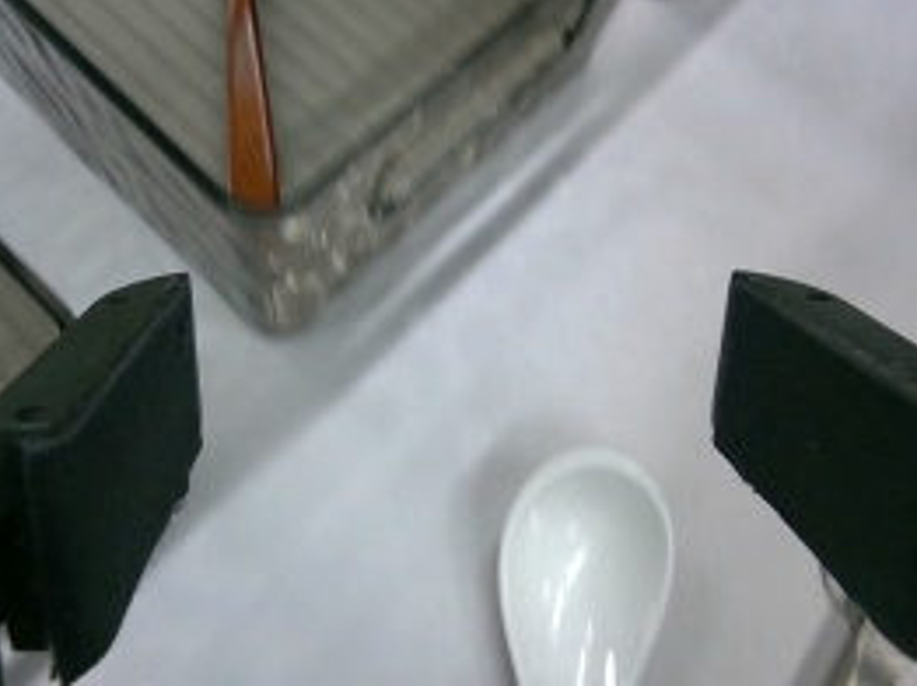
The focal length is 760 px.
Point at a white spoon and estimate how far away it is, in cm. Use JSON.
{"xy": [586, 537], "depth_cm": 18.4}
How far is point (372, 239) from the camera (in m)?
0.207
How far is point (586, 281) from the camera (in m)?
0.228
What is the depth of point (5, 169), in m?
0.223
